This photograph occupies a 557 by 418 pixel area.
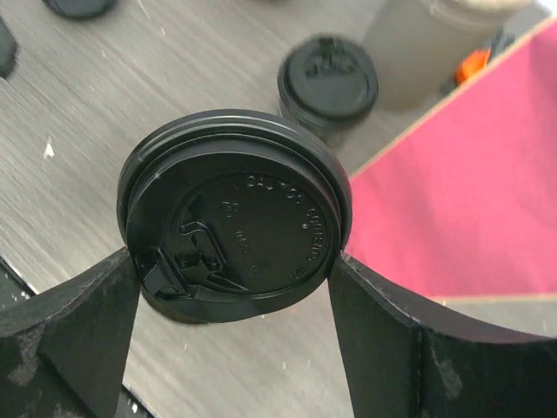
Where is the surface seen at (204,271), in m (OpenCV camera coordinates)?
(-0.027, 0.023, 0.135)

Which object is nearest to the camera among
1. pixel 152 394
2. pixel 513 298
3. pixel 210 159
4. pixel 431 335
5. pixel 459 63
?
pixel 431 335

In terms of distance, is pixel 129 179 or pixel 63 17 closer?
pixel 129 179

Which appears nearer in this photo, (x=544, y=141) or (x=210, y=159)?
(x=210, y=159)

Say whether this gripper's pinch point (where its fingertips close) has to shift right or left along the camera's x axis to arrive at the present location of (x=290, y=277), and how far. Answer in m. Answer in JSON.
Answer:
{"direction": "right", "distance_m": 0.021}

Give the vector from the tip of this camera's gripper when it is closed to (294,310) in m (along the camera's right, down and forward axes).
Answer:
(0.032, 0.079, 0.219)

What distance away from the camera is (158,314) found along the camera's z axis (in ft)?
1.113

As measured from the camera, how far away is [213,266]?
5.27 inches

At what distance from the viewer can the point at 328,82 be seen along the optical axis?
1.077 ft

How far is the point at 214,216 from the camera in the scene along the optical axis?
0.406 feet

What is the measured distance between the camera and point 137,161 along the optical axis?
12.1cm

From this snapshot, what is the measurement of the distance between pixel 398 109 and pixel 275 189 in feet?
1.226

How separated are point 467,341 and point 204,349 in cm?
31.2

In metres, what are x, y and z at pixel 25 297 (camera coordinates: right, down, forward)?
(-0.229, 0.080, 0.318)

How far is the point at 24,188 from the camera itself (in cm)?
34.5

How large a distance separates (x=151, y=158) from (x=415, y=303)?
0.088 m

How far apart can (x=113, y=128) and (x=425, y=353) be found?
38.4 cm

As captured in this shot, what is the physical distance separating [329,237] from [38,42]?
43.1 centimetres

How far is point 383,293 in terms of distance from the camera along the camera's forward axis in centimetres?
10.1

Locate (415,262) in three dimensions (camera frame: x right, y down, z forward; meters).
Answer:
(0.096, 0.038, 0.276)

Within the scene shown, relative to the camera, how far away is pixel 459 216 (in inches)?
8.89

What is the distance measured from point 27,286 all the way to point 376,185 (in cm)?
31.8

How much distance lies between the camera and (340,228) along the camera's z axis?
0.434ft

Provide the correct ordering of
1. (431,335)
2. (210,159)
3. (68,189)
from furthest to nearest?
1. (68,189)
2. (210,159)
3. (431,335)

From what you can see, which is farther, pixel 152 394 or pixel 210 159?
pixel 152 394

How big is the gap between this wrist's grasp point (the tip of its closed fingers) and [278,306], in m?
0.026

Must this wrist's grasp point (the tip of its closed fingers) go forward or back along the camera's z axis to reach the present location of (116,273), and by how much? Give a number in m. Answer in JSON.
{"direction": "back", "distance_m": 0.035}
